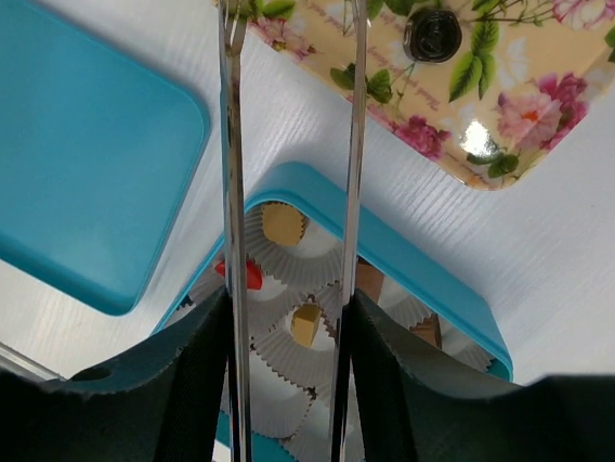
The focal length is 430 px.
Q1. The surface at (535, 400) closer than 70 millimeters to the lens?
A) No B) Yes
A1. B

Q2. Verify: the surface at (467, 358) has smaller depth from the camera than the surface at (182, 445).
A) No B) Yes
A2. A

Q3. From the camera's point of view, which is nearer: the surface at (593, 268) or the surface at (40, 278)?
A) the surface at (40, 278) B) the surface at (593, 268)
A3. B

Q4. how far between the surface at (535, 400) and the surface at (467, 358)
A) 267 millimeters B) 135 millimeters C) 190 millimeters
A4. A

